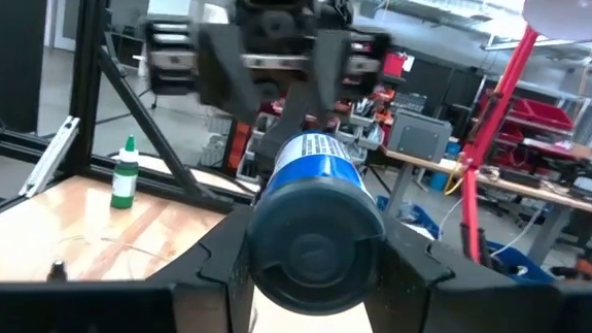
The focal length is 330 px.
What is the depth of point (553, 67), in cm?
416.6
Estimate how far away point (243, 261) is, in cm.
7.3
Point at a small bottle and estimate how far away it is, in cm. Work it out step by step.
Pixel: (126, 171)
Edges: (119, 208), (132, 135)
Size in the image = √((132 − 119)² + (208 − 135)²) = 74 px
True size ≈ 11.9 cm
Distance from the camera = focal length × true size / size in the image = 330 × 11.9 / 74 = 53.1 cm
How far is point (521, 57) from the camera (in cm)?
45.5
